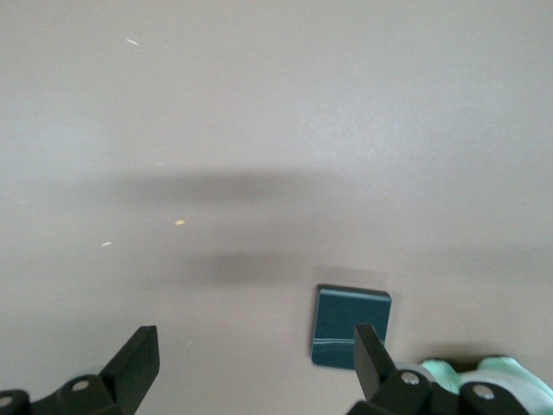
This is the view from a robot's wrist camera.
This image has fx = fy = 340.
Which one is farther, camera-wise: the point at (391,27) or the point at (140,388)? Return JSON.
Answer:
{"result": "point at (391,27)"}
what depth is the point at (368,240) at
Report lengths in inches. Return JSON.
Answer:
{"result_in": 13.1}
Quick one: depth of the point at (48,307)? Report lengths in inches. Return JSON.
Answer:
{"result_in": 14.4}
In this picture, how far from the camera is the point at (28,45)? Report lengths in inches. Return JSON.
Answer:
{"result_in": 12.7}
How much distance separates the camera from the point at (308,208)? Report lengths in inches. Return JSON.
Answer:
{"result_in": 13.1}
